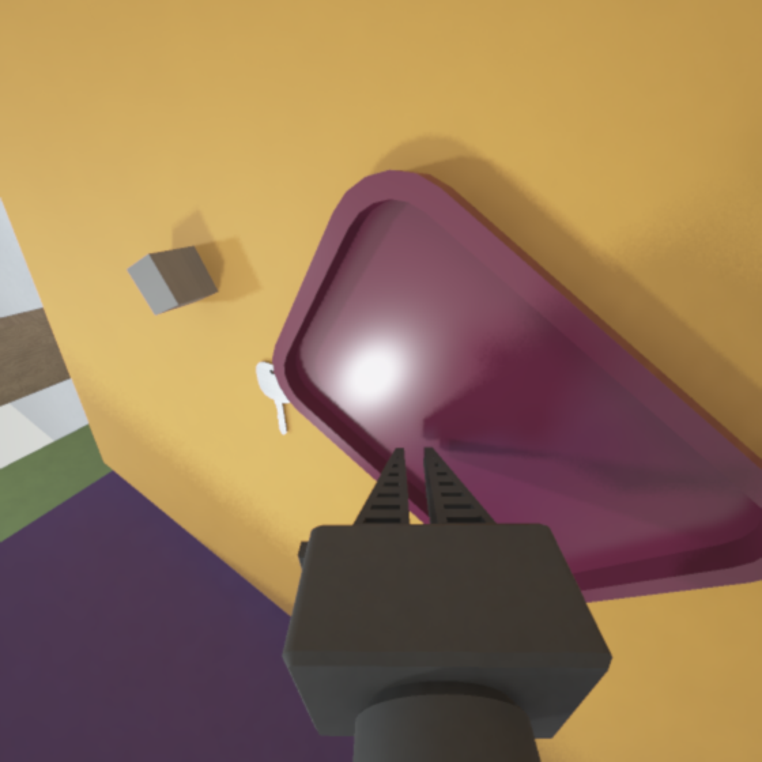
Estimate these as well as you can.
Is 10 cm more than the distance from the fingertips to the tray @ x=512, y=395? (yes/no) yes
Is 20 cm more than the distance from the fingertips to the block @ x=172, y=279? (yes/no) yes
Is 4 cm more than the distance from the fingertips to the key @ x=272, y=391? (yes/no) no
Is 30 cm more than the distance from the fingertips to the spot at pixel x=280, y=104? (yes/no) yes
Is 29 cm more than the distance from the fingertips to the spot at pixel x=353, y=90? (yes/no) yes
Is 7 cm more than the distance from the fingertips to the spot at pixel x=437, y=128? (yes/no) no
